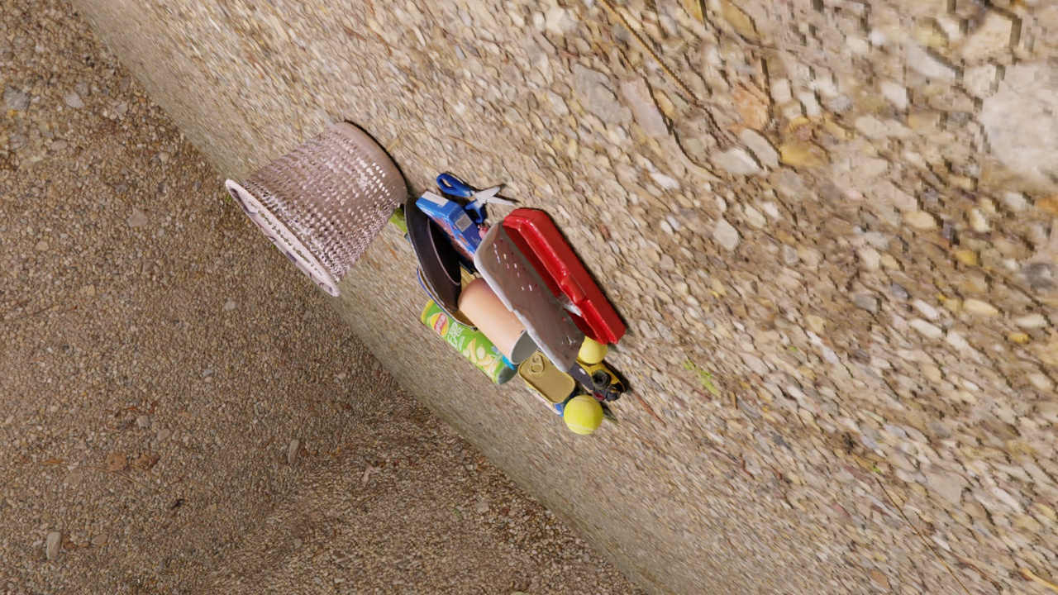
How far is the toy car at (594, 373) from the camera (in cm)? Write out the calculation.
Endpoints: (579, 347), (628, 389)
True size ~ 9.4 cm
Size in the image = sqrt((628 - 579)**2 + (389 - 347)**2) = 65 px
Focal length ~ 760 px
Distance from the camera = focal length * true size / size in the image = 760 * 9.4 / 65 = 109.9 cm
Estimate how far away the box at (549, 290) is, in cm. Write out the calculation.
Endpoints: (514, 209), (613, 343)
True size ~ 19.7 cm
Size in the image = sqrt((613 - 514)**2 + (343 - 209)**2) = 167 px
Distance from the camera = focal length * true size / size in the image = 760 * 19.7 / 167 = 89.7 cm
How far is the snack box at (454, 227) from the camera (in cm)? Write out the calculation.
Endpoints: (417, 199), (474, 264)
True size ~ 12.1 cm
Size in the image = sqrt((474 - 417)**2 + (264 - 199)**2) = 86 px
Distance from the camera = focal length * true size / size in the image = 760 * 12.1 / 86 = 106.9 cm
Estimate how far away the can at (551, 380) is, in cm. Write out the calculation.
Endpoints: (523, 362), (569, 400)
True size ~ 10.3 cm
Size in the image = sqrt((569 - 523)**2 + (400 - 362)**2) = 60 px
Distance from the camera = focal length * true size / size in the image = 760 * 10.3 / 60 = 130.5 cm
